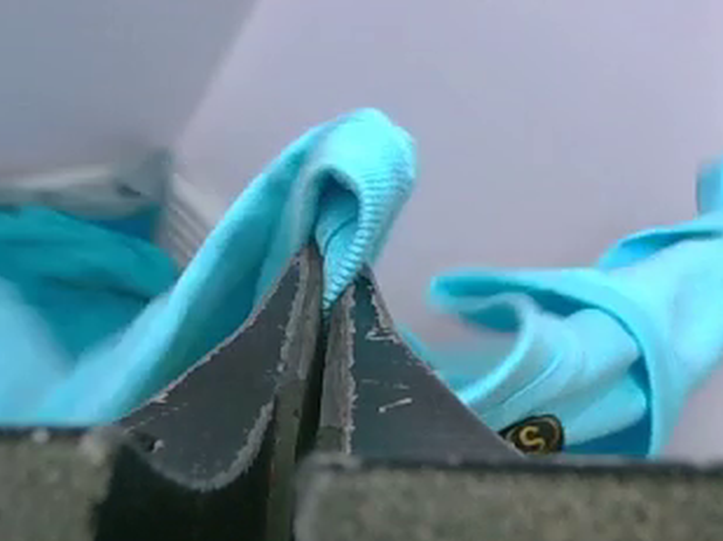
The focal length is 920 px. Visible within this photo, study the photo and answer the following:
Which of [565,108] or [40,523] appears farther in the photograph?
[565,108]

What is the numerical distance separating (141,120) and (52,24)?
20.2cm

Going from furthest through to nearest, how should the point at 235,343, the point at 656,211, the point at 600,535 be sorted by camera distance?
the point at 656,211, the point at 235,343, the point at 600,535

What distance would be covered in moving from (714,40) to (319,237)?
2.257 feet

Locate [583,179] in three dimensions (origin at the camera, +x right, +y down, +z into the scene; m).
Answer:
(0.203, -0.084, 0.829)

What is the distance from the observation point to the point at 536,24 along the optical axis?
2.705ft

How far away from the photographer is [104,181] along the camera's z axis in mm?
970

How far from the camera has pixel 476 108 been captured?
0.874 meters

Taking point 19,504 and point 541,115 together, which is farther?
point 541,115

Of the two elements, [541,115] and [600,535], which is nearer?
[600,535]

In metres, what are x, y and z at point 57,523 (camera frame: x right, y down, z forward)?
(-0.011, 0.009, 0.034)

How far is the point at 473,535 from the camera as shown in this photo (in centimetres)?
3.3

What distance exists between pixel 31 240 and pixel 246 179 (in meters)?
0.264

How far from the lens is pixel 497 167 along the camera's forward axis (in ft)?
2.864

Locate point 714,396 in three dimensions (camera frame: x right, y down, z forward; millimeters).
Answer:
(310, 109, 812)

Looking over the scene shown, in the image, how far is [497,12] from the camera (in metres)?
0.844

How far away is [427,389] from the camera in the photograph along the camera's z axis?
0.303ft

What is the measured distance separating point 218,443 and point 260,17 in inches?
38.15

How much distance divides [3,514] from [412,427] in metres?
0.052

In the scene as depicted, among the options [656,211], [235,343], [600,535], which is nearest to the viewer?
[600,535]

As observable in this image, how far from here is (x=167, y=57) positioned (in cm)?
93.2

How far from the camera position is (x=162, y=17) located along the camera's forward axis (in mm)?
883
